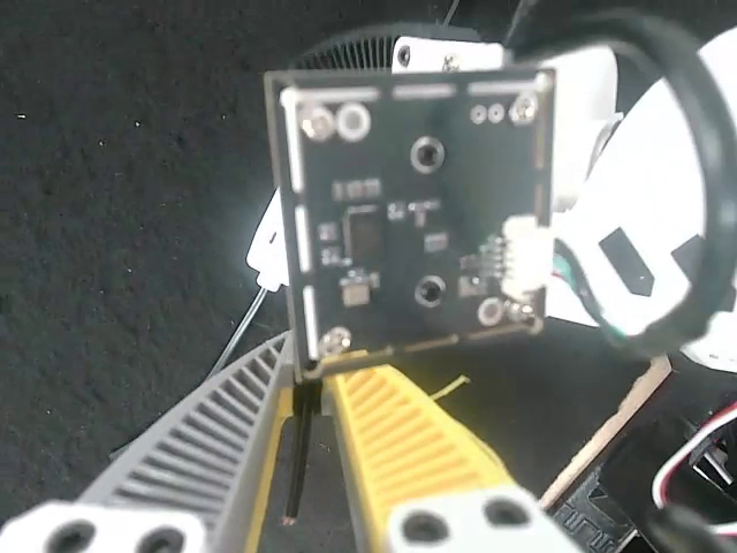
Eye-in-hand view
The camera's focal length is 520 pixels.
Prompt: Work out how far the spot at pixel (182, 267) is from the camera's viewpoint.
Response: In this image, the depth of the spot at pixel (182, 267) is roughly 28.7 cm.

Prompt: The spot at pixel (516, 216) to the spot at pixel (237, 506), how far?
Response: Measured point to point, the spot at pixel (516, 216) and the spot at pixel (237, 506) are 6.0 cm apart.

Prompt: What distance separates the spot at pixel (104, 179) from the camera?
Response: The estimated depth of the spot at pixel (104, 179) from the camera is 29.1 cm.

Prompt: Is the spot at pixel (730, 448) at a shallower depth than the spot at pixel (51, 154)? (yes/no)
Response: yes

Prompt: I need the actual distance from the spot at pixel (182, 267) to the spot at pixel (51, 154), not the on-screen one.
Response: Measured in 3D, the distance from the spot at pixel (182, 267) to the spot at pixel (51, 154) is 9.9 cm.

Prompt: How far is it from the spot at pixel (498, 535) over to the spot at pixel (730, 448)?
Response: A straight line from the spot at pixel (498, 535) to the spot at pixel (730, 448) would be 24.6 cm long.

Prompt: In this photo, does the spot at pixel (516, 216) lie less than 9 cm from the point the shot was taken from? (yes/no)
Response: yes

